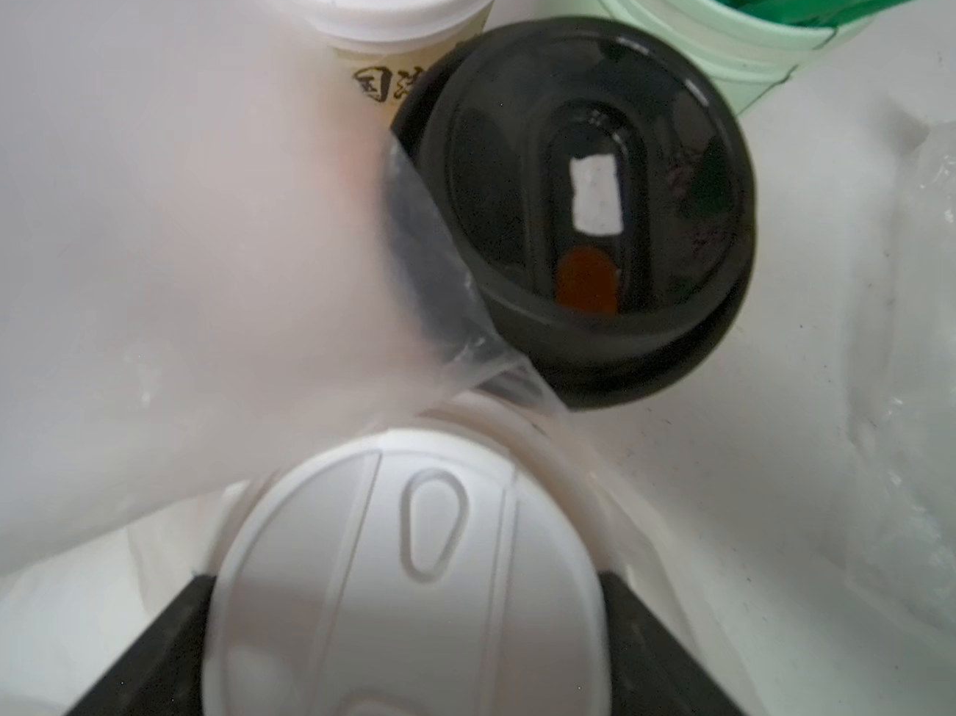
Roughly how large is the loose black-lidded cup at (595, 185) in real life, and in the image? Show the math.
Physical size: about 8.1 cm
Opposite edges: (511, 25), (692, 369)
Size in pixels = sqrt((692 - 511)^2 + (369 - 25)^2) = 389 px
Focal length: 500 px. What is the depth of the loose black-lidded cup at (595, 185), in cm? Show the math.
Distance = focal length * physical size / size in pixels = 500 * 8.1 / 389 = 10.4 cm
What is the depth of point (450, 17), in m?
0.127
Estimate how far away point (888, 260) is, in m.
0.304
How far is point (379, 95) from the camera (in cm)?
16.0
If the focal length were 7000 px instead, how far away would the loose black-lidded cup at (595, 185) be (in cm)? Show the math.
Distance = focal length * physical size / size in pixels = 7000 * 8.1 / 389 = 145.8 cm
